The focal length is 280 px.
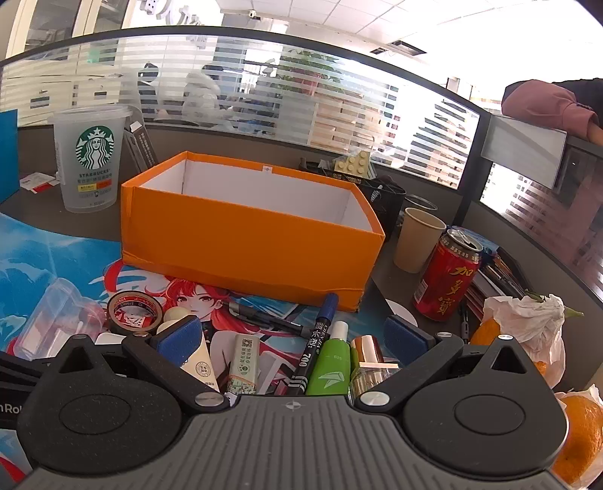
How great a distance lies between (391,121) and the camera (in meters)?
0.529

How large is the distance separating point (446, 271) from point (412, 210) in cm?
18.1

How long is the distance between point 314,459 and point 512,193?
2.146ft

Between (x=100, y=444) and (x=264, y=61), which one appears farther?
(x=264, y=61)

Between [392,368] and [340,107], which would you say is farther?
[340,107]

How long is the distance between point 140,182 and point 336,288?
0.868 feet

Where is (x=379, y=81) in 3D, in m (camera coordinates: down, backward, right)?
(-0.349, -0.485, 0.182)

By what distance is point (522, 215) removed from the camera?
0.428m

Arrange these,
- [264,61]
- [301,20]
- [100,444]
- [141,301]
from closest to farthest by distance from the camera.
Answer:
[100,444], [141,301], [264,61], [301,20]

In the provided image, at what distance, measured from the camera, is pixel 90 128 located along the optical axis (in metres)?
0.325

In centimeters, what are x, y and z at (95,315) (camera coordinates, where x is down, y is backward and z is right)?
(5.7, -20.1, -17.3)

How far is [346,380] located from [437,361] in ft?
0.540

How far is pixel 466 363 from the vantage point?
0.234ft

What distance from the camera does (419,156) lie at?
0.567 m

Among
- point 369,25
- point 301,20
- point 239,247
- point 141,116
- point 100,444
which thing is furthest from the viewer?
point 301,20

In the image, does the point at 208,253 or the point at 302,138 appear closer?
the point at 208,253

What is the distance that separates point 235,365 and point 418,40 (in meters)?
4.926

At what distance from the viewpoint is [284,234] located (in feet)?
0.920

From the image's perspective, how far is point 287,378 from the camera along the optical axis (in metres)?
0.230

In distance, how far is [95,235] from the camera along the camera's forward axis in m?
0.348

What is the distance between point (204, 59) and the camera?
0.448 metres

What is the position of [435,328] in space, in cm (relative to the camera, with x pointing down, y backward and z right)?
(10.4, -33.0, 19.2)

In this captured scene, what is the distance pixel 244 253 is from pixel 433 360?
9.47 inches
